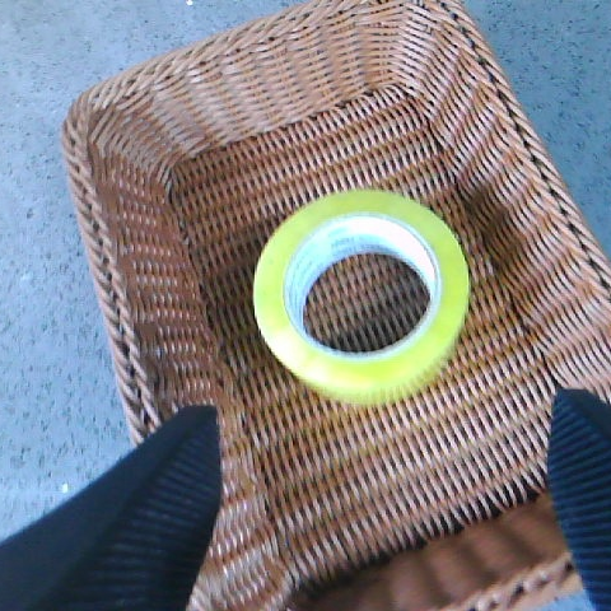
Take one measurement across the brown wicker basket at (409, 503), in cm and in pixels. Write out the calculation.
Real span ≈ 24.4 cm
Edges: (125, 407), (596, 242)
Span in pixels = √((596 - 125)² + (407 - 242)²) = 499 px
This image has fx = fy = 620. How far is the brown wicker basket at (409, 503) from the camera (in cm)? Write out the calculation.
Distance from the camera = focal length × real span / span in pixels = 620 × 24.4 / 499 = 30.3 cm
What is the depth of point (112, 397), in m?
0.37
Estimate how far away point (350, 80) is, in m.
0.41
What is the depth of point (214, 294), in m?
0.38
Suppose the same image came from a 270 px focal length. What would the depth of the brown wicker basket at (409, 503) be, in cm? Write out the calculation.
Distance from the camera = focal length × real span / span in pixels = 270 × 24.4 / 499 = 13.2 cm
